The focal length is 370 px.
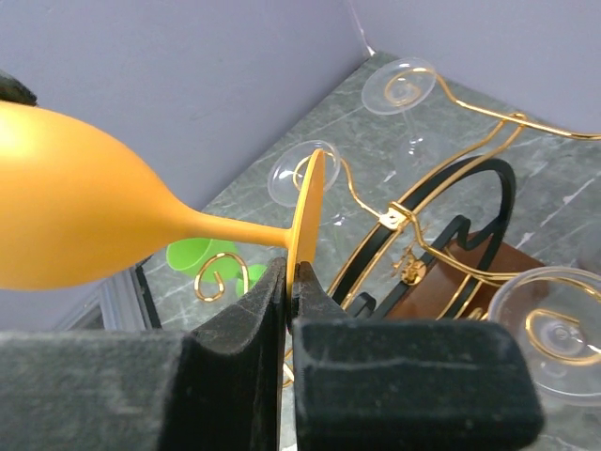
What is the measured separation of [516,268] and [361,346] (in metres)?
0.493

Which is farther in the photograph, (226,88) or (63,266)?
(226,88)

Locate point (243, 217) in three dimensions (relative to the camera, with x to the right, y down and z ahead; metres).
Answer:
(-0.127, -0.011, 0.737)

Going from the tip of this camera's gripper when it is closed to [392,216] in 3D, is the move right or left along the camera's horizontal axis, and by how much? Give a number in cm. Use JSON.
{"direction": "right", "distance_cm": 5.9}

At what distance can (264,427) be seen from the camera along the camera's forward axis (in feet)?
0.212

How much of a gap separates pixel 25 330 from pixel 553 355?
991 mm

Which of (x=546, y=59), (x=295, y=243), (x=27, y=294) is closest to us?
(x=295, y=243)

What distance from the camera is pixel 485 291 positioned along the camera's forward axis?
1.471 feet

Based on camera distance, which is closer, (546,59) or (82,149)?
(82,149)

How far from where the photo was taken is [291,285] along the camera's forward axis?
11.4 centimetres

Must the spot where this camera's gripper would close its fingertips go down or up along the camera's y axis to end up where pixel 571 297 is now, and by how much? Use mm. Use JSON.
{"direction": "down", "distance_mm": 23}

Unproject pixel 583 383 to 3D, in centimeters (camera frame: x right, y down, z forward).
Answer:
(13.2, 7.7, 17.4)

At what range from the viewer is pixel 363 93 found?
0.357m

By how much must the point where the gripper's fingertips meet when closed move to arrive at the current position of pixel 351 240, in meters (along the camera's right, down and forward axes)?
(0.074, 0.011, 0.448)

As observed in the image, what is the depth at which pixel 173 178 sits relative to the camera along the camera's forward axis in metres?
0.770

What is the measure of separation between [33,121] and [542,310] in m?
0.259

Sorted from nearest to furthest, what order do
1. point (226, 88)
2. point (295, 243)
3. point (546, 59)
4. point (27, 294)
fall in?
point (295, 243) → point (546, 59) → point (226, 88) → point (27, 294)

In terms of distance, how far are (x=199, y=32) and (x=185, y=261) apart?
401 millimetres

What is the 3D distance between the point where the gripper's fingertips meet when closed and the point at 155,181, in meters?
0.071

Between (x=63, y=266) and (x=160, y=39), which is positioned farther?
(x=160, y=39)

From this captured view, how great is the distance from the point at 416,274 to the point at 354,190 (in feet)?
1.113

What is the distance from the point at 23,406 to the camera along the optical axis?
0.098 ft

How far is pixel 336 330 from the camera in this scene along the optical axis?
0.036m

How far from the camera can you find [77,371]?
32 mm

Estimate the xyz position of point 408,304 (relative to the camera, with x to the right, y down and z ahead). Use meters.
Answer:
(0.135, 0.109, 0.491)

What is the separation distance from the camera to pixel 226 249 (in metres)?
0.531

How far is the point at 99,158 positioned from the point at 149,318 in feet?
2.145
